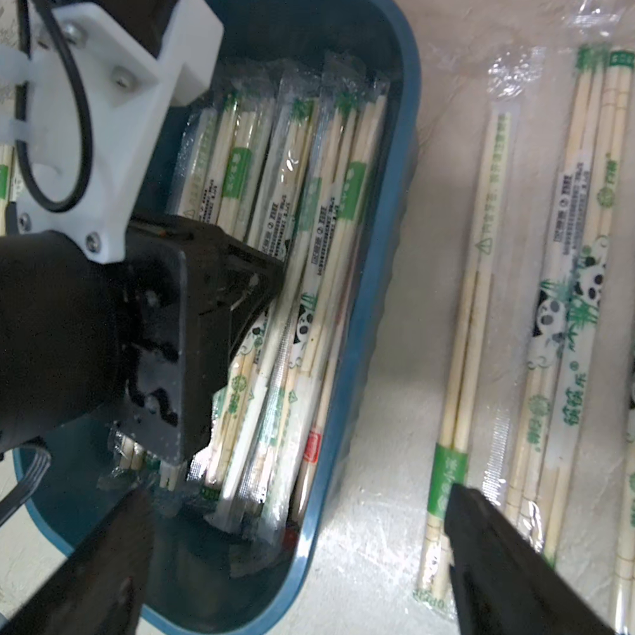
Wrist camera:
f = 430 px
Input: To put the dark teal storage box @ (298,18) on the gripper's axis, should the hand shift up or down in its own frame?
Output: up
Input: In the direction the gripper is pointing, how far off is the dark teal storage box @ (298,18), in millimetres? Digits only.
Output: 158
